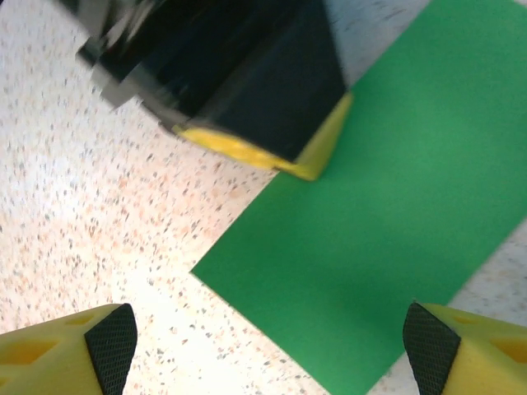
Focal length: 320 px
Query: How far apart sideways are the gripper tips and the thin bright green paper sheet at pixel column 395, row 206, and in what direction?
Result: 61 mm right.
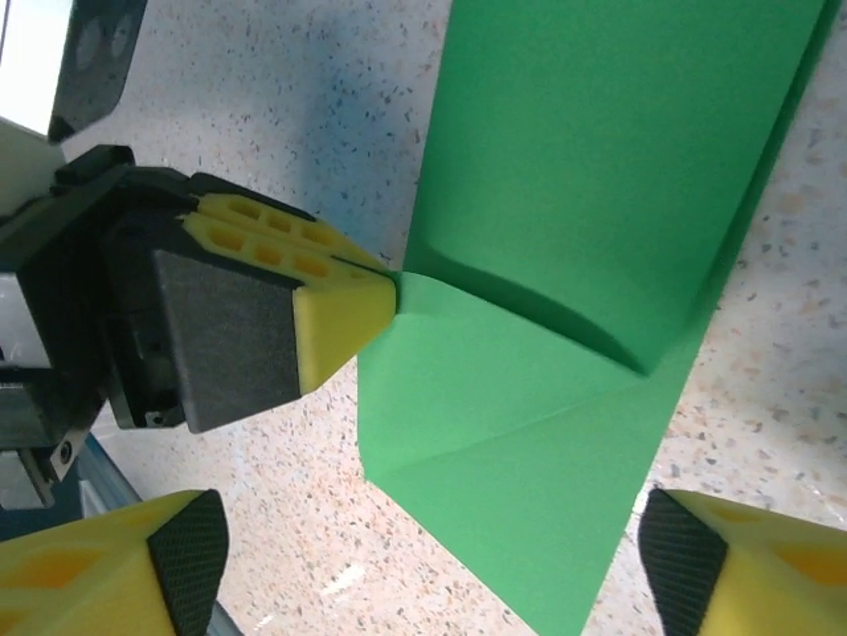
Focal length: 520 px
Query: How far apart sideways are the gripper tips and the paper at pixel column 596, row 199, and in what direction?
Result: 41 mm right.
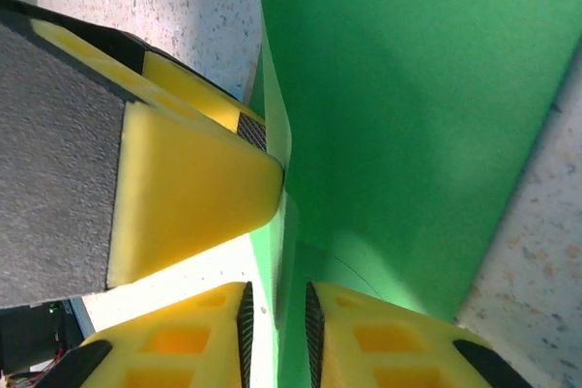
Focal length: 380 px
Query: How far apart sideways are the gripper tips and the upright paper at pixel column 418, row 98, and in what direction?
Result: 35 mm right.
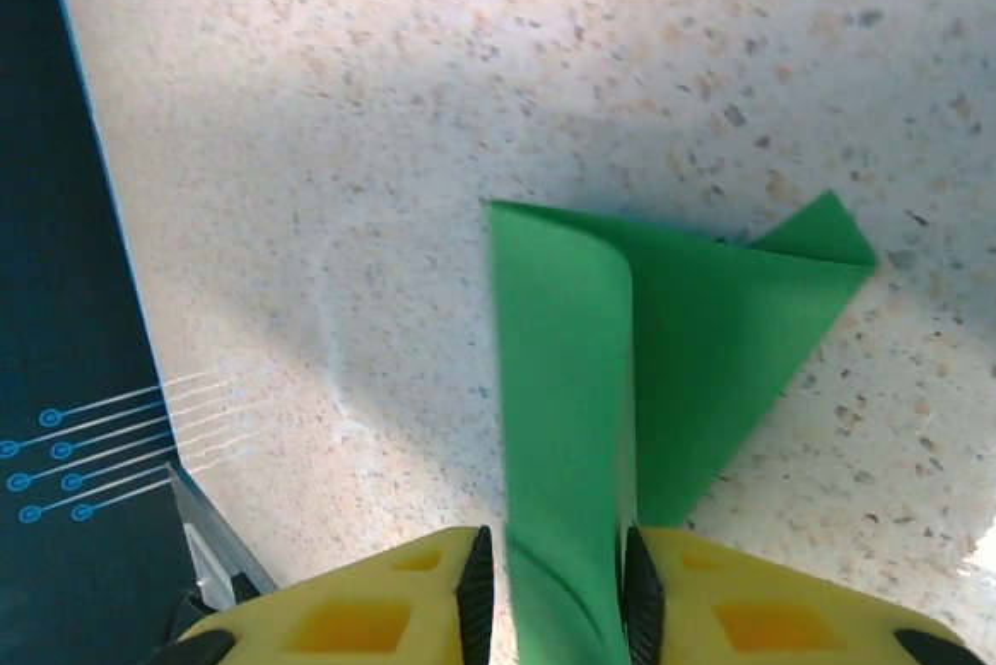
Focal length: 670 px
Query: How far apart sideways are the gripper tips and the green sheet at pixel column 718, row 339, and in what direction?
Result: 33 mm right.
